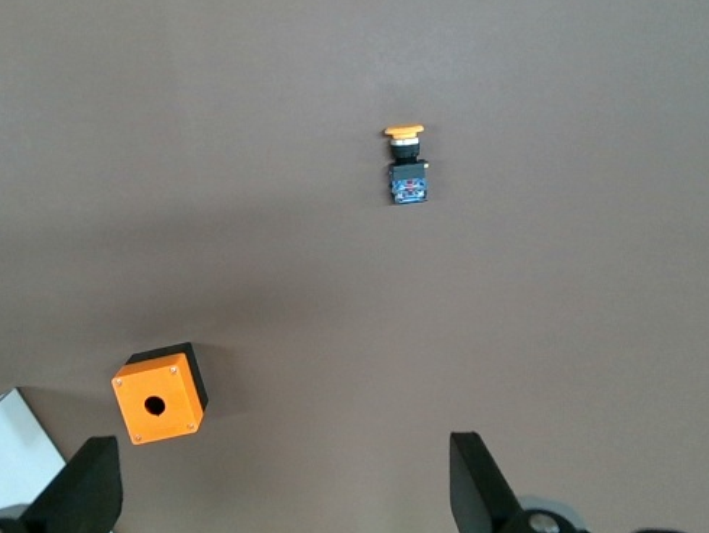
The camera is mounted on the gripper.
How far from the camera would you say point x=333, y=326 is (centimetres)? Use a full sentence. From the viewpoint of this photo, point x=333, y=326 is 62.8 centimetres away.
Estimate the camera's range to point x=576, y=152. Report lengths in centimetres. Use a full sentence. In this image, the depth of point x=576, y=152 is roughly 59.6 centimetres.
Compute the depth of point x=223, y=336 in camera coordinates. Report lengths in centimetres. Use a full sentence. The distance between the lens and point x=223, y=336 is 62.4 centimetres.
